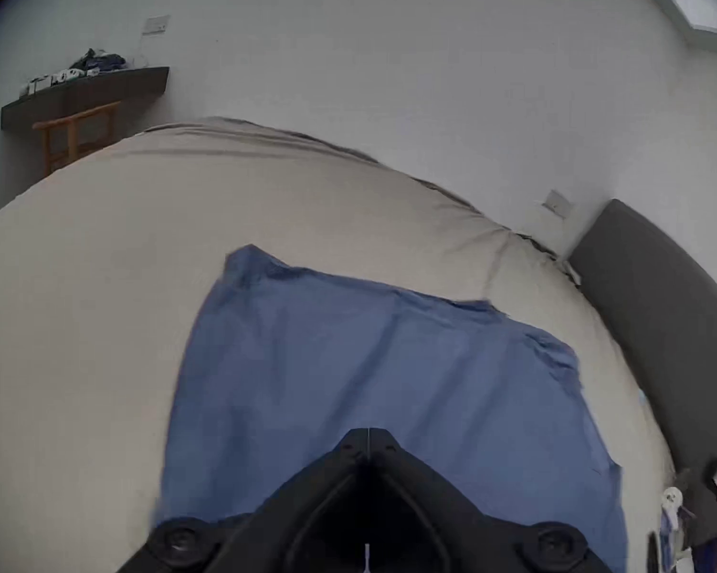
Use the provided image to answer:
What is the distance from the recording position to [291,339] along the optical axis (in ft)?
0.936

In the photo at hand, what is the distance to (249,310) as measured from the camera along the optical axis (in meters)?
0.294

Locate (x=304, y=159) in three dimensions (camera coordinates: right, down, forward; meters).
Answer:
(-0.171, -0.400, 0.790)

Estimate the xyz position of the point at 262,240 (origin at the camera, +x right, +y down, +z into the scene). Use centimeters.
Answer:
(-14.7, -7.2, 40.2)

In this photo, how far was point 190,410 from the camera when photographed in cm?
18.8

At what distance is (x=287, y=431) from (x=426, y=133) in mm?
1158

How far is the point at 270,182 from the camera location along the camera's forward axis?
22.75 inches

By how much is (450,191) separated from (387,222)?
692 mm

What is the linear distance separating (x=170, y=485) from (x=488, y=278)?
67.6 centimetres

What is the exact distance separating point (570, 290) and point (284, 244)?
1.125 m

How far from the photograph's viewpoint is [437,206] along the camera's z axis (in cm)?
90.1

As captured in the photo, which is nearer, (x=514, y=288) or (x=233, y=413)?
(x=233, y=413)

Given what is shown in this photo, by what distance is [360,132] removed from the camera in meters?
1.034

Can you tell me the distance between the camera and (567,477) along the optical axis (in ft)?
0.787

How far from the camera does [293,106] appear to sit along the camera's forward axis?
978mm

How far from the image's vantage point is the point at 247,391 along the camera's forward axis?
223mm

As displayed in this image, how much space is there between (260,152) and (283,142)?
0.185 meters

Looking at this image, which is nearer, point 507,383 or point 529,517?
point 529,517

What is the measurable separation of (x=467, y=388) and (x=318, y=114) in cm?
113.8

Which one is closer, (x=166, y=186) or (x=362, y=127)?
(x=166, y=186)

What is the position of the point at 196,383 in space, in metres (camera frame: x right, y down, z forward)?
(-0.148, 0.084, 0.209)

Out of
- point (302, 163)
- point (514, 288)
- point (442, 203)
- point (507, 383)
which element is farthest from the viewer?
point (442, 203)

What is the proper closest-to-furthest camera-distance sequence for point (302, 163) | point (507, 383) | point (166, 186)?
point (507, 383), point (166, 186), point (302, 163)
